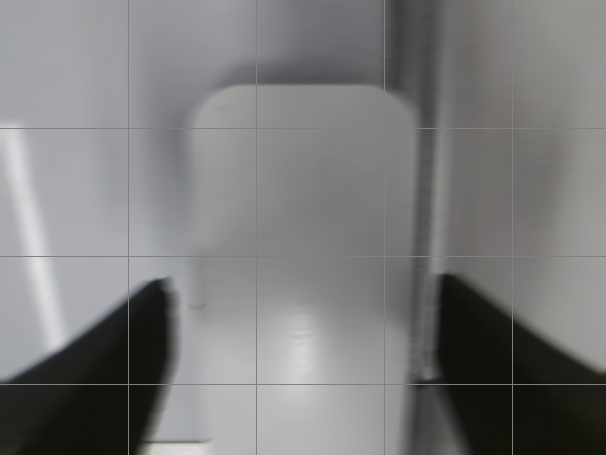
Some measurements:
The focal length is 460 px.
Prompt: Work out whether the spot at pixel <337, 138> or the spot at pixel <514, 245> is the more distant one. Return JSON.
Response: {"answer": "spot at pixel <514, 245>"}

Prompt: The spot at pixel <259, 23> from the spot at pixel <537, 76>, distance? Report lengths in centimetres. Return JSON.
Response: {"answer_cm": 9.1}

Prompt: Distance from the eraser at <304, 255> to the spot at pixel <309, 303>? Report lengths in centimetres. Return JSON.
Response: {"answer_cm": 1.5}

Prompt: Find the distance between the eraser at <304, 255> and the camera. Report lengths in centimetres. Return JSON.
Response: {"answer_cm": 13.2}

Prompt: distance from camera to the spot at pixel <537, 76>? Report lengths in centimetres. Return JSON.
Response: {"answer_cm": 15.2}

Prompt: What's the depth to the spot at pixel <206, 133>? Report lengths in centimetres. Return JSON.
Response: {"answer_cm": 12.9}

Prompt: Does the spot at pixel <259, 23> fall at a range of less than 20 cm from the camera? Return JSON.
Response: {"answer": true}

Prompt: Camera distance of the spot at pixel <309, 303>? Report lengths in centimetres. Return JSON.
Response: {"answer_cm": 13.5}

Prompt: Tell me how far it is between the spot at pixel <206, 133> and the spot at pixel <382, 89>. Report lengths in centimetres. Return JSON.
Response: {"answer_cm": 5.0}

